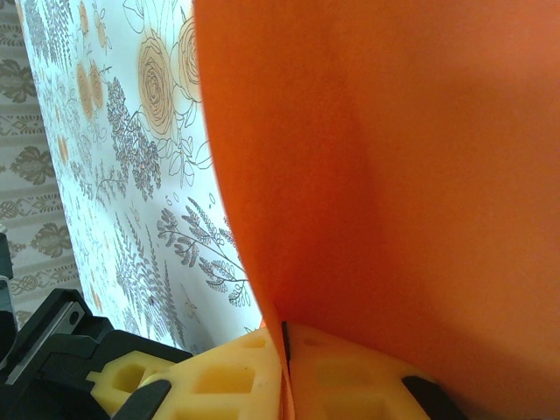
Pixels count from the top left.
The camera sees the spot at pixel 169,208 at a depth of 160 mm.
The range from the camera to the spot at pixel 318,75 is 67 mm.
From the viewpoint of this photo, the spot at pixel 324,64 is 66 mm away.
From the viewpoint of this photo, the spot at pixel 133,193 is 203 mm away.
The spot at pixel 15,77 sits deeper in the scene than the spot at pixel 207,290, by 423 mm.
